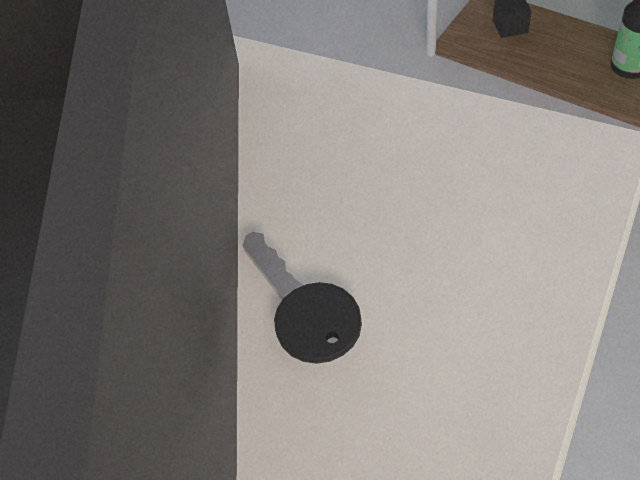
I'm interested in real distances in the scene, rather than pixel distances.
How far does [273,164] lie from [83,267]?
0.18 m

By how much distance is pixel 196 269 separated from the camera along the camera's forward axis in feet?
0.66

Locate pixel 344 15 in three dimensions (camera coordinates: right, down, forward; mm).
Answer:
(49, -452, 1672)

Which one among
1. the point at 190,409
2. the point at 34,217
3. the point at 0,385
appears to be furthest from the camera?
the point at 34,217

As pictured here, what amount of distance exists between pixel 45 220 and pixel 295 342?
0.13 meters

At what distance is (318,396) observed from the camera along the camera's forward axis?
0.802ft

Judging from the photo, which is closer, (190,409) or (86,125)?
(86,125)

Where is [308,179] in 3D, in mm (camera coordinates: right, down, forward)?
(-4, -22, 295)

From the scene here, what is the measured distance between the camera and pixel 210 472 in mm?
194

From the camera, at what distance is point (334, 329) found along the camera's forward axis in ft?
0.83

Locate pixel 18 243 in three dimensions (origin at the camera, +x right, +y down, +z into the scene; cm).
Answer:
(-10.3, 0.1, 28.5)

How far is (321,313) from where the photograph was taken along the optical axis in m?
0.26

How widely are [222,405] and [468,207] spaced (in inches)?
4.43

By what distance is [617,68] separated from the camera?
1476 mm

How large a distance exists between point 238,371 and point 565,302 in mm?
103

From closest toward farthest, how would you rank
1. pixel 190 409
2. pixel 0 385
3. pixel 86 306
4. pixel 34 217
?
pixel 86 306 → pixel 190 409 → pixel 0 385 → pixel 34 217

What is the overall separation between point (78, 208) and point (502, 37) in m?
1.53

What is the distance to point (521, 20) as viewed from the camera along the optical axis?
1.54m

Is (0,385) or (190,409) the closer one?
(190,409)

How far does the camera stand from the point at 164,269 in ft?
0.55

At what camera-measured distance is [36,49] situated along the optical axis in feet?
1.01

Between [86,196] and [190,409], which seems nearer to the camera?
[86,196]

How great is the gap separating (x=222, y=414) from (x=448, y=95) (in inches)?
6.20
